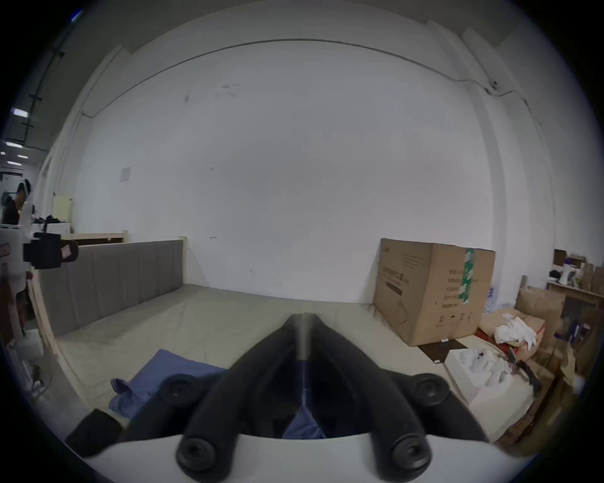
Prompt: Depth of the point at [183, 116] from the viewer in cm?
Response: 121 cm.

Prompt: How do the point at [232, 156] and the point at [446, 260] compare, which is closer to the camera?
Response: The point at [446, 260].

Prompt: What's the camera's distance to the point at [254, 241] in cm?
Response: 125 cm.

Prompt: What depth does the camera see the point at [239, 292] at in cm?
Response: 126 cm.

